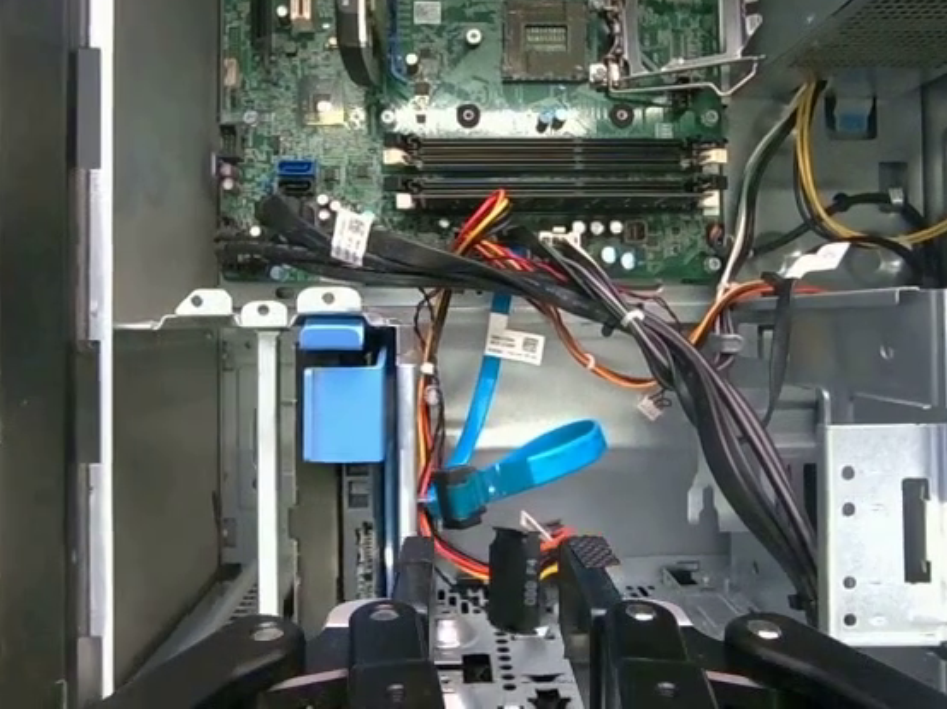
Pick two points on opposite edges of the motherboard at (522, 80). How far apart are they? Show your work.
Real size ≈ 23.6 cm
Edge pixels: (220, 71), (721, 87)
Size in the image = √((721 − 220)² + (87 − 71)²) = 501 px
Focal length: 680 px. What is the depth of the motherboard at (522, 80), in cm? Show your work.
Depth = focal length × real size ÷ size in the image = 680 × 23.6 ÷ 501 = 32.0 cm
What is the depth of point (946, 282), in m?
0.316
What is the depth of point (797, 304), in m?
0.254
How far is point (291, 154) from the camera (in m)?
0.326
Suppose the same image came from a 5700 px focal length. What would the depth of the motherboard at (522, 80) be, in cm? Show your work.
Depth = focal length × real size ÷ size in the image = 5700 × 23.6 ÷ 501 = 268.5 cm
